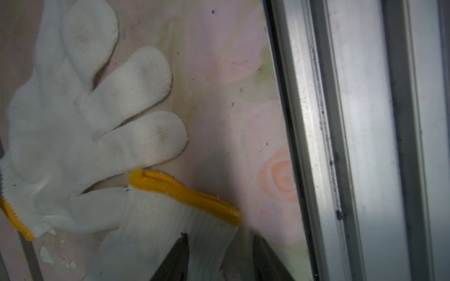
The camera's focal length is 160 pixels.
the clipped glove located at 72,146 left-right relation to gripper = left
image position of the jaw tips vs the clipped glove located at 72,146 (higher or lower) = lower
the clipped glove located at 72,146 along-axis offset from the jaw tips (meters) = 0.042
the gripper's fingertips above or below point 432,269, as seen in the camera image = above
